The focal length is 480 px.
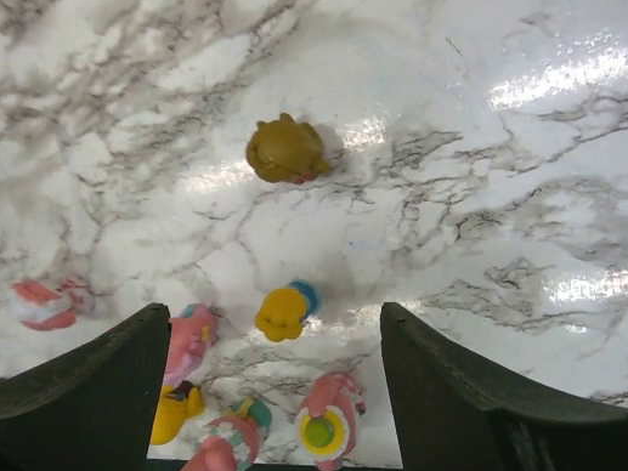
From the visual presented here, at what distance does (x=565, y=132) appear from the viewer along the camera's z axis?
0.845 ft

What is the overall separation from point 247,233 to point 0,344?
299 millimetres

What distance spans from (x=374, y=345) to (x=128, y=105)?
0.808ft

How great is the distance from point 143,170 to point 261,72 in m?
0.12

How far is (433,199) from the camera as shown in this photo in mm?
285

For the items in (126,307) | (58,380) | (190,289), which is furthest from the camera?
(126,307)

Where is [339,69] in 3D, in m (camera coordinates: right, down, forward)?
(0.015, -0.100, 0.292)

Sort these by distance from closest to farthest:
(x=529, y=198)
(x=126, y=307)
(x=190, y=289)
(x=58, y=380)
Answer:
(x=58, y=380), (x=529, y=198), (x=190, y=289), (x=126, y=307)

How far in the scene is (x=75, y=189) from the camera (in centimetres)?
37.7

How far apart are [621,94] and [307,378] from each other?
24.8cm

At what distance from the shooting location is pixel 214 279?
1.132ft

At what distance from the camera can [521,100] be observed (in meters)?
0.26

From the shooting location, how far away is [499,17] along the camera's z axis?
0.26 meters

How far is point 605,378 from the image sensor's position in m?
0.27

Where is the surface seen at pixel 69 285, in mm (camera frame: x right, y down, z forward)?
(-199, 41, 377)

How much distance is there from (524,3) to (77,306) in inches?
14.57

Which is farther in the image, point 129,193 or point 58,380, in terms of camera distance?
point 129,193

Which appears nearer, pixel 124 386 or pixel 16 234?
pixel 124 386

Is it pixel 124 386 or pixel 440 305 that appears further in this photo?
pixel 440 305

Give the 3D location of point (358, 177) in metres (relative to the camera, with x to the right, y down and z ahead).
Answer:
(0.027, -0.035, 0.298)

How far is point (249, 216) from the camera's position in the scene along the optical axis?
328 mm

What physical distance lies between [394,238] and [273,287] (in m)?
0.09

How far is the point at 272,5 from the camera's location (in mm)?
300
